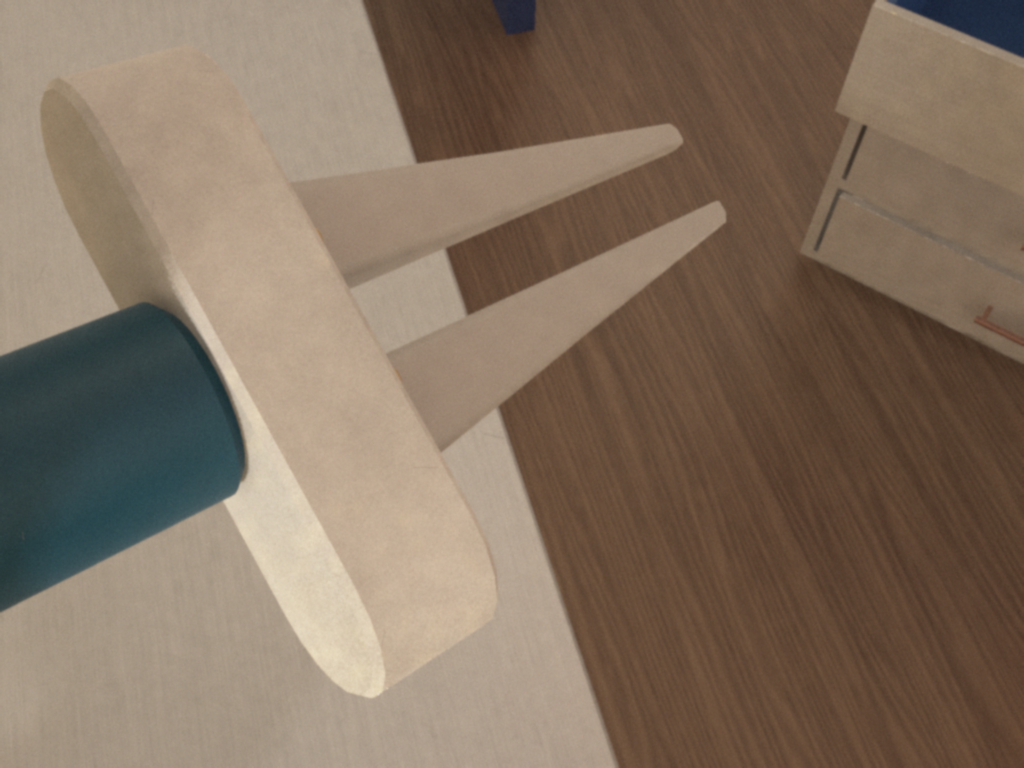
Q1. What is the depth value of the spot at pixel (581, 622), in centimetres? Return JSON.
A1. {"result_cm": 133.9}

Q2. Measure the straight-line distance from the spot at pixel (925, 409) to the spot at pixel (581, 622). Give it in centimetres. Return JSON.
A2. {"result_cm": 58.4}

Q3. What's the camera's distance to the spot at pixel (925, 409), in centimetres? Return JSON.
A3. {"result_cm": 151.1}

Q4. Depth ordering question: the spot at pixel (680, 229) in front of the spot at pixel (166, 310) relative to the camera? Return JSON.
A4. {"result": false}

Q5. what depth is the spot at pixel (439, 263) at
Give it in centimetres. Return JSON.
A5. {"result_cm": 66.7}

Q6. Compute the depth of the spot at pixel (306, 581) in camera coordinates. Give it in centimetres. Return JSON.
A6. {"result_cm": 21.9}

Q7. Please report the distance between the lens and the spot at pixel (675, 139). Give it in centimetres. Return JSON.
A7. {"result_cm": 29.9}

